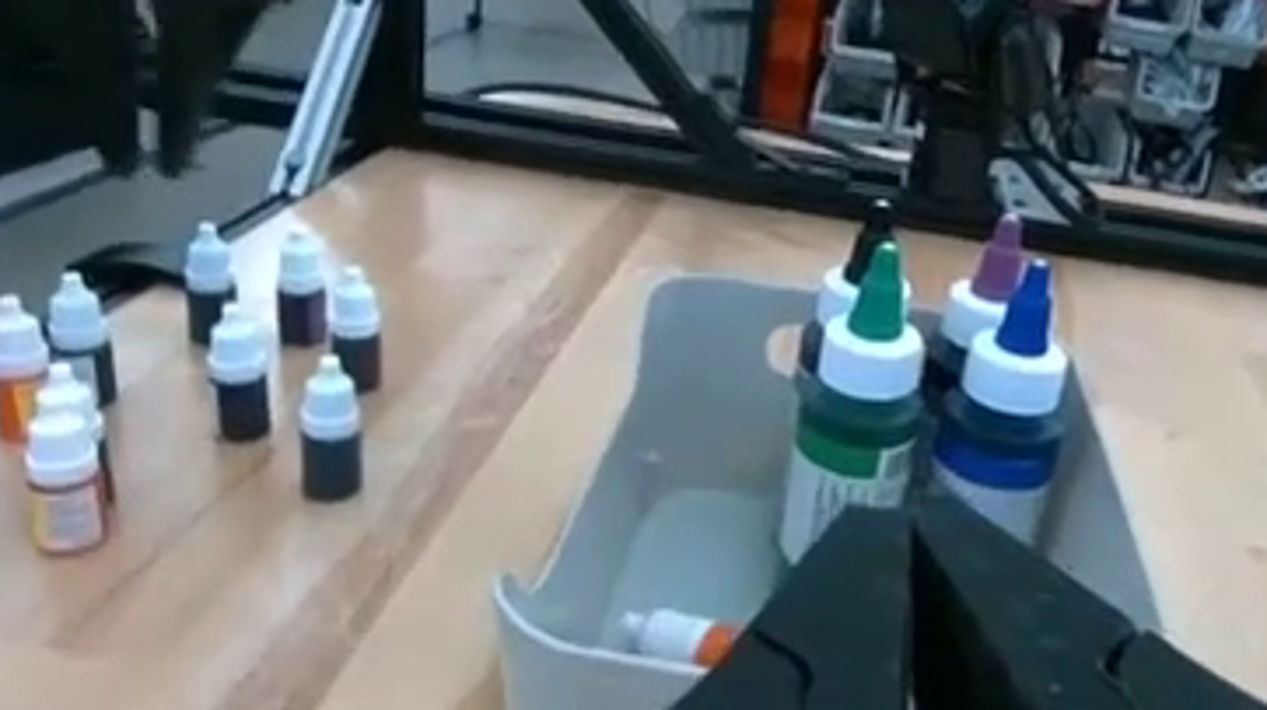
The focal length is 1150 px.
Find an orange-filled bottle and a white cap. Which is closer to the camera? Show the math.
Orange-filled bottle: at (12, 330), depth ≈ 36.7 cm
White cap: at (355, 316), depth ≈ 42.8 cm
Depths: 36.7 < 42.8
Closer to the camera: orange-filled bottle
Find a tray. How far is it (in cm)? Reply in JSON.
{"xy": [666, 540], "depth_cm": 37.8}
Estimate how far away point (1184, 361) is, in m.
0.585
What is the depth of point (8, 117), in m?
2.354
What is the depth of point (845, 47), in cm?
225.7
